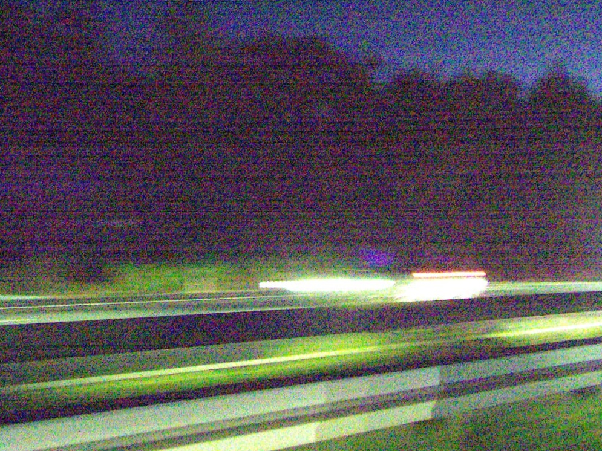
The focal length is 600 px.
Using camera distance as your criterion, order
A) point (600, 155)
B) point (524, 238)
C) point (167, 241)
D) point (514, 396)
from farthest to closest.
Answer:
point (600, 155), point (524, 238), point (167, 241), point (514, 396)

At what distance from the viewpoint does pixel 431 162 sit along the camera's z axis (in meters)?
40.1

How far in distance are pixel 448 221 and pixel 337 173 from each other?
1012 cm

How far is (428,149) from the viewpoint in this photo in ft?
134

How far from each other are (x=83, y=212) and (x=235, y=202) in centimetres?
806

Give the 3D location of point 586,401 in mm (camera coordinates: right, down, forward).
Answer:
(2593, 1574, 5996)

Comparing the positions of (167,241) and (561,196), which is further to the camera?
(561,196)

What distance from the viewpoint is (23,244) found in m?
24.1

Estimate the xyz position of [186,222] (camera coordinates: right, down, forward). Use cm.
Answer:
(-563, -15, 2870)

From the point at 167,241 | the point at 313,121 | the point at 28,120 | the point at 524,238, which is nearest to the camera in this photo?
the point at 28,120

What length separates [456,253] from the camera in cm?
4040

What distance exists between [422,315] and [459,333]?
27.6 inches

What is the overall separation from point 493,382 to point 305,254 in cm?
2910

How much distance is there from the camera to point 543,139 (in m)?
50.6

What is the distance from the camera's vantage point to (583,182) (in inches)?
2115

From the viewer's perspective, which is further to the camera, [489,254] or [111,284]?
[489,254]

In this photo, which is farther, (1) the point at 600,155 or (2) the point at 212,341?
(1) the point at 600,155

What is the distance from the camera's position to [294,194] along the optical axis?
33007mm

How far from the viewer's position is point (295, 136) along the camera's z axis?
36.6 metres

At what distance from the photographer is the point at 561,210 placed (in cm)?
5061

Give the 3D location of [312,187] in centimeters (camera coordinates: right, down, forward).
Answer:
(55, -210, 3511)

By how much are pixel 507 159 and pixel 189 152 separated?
27.6 meters

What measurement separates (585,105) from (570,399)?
5371 cm
